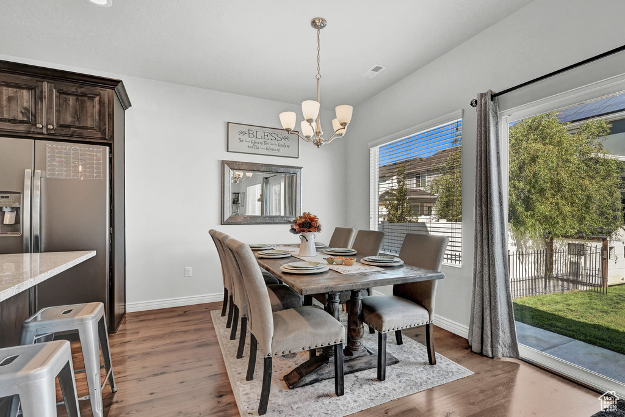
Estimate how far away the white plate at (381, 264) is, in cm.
227.1
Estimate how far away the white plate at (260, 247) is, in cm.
310.4
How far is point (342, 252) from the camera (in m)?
2.896
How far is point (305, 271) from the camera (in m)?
2.012
